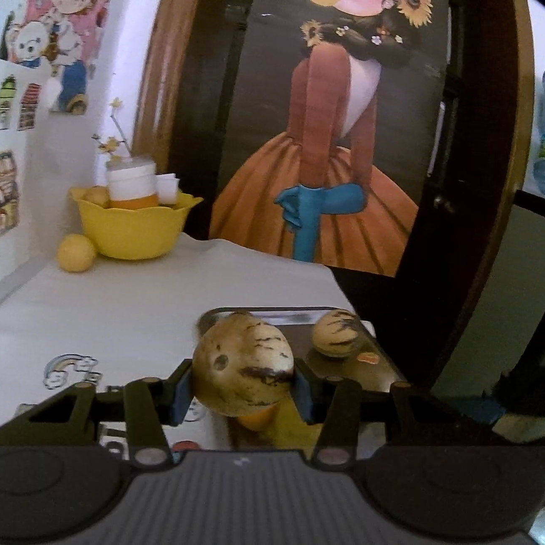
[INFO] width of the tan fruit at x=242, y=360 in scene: 0.047m
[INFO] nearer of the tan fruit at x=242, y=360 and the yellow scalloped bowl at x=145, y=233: the tan fruit
